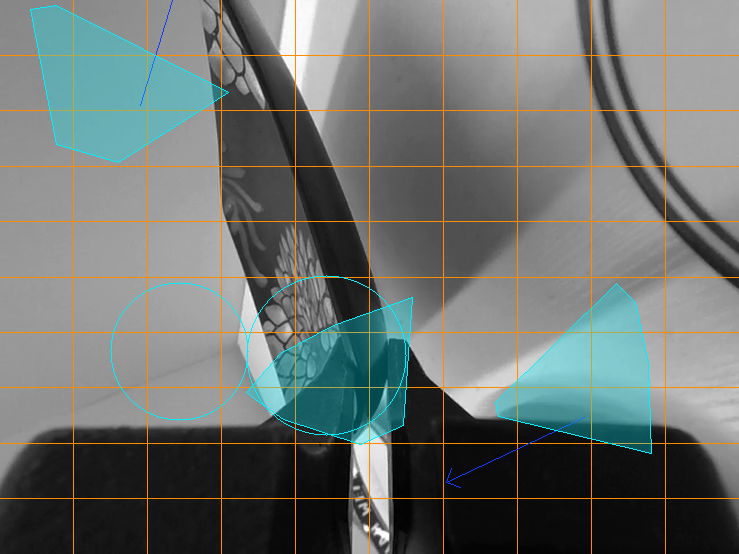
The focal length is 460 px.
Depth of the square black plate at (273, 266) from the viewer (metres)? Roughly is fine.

Its depth is about 0.21 metres.

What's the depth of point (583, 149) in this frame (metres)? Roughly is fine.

That's 0.16 metres.

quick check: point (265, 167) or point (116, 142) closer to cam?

Point (265, 167).

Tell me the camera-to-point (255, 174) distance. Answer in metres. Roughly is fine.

That's 0.18 metres.

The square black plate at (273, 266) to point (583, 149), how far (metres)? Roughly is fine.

That's roughly 0.13 metres.

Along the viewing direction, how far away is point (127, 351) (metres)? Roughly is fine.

It's about 0.70 metres away.

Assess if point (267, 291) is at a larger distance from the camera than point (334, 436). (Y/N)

Y

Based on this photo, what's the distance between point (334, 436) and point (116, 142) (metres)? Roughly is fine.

roughly 0.37 metres

